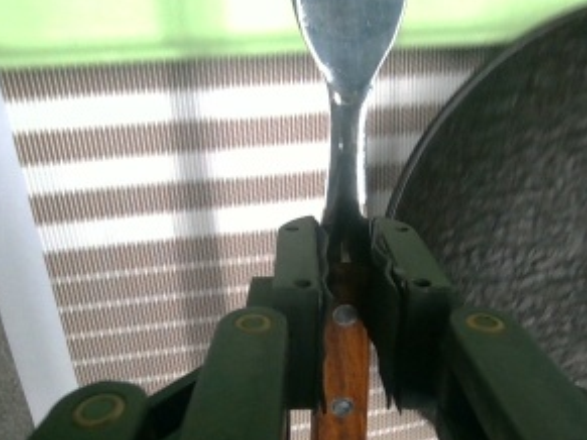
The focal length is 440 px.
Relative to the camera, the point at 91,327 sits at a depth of 19 centimeters.
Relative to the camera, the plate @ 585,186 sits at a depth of 19 centimeters.
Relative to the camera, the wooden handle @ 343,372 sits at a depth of 9 centimeters.
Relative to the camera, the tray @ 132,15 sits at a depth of 15 centimeters.
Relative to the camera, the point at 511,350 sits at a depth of 6 centimeters.
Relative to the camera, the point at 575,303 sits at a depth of 21 centimeters.
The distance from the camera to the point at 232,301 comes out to 19 centimeters.
